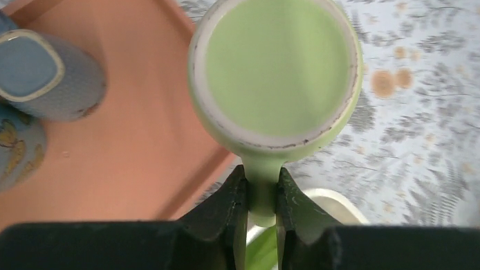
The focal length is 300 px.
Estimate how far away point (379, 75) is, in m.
0.421
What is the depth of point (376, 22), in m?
0.420
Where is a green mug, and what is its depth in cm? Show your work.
Pixel: (275, 53)
Opposite edges: (192, 38), (332, 139)
Apparent span = √((332 − 192)² + (139 − 38)²) = 173 px
Physical span ≈ 5.8 cm
Depth = focal length × physical span ÷ apparent span = 300 × 5.8 ÷ 173 = 10.1 cm
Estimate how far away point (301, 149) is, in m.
0.098
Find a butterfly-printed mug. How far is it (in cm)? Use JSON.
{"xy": [8, 136], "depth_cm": 19.6}
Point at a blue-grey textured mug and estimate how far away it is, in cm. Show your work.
Pixel: (37, 70)
Opposite edges: (14, 106), (48, 35)
Apparent span = √((48 − 14)² + (106 − 35)²) = 79 px
Physical span ≈ 5.1 cm
Depth = focal length × physical span ÷ apparent span = 300 × 5.1 ÷ 79 = 19.4 cm
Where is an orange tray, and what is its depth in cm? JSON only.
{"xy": [135, 160], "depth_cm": 29.3}
